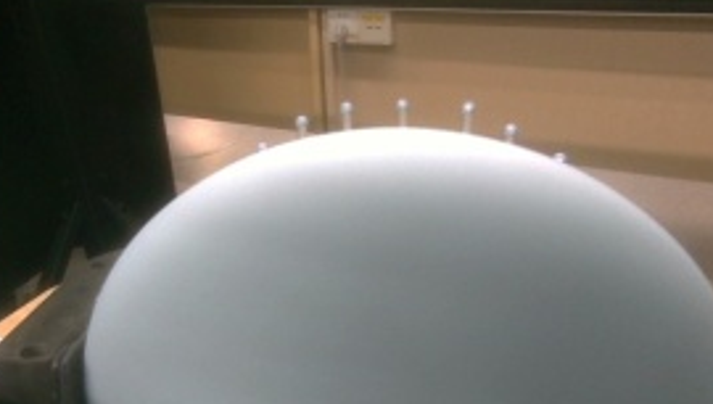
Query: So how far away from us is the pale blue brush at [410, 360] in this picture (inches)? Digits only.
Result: 2.4
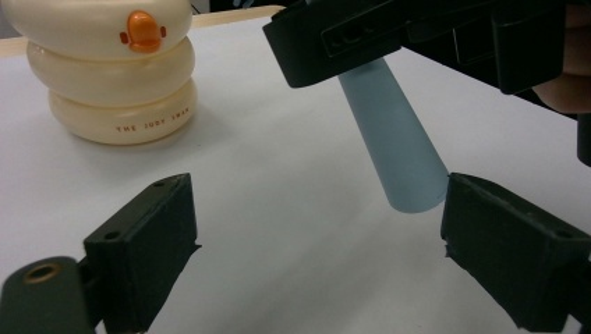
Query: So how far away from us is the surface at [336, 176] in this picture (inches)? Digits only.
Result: 9.4
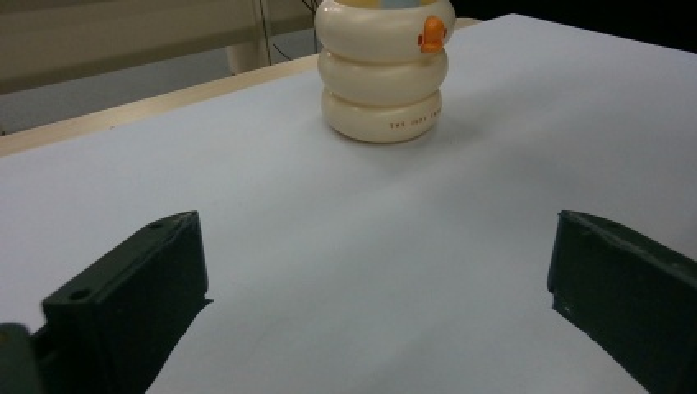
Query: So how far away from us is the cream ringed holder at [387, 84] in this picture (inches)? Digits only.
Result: 9.9
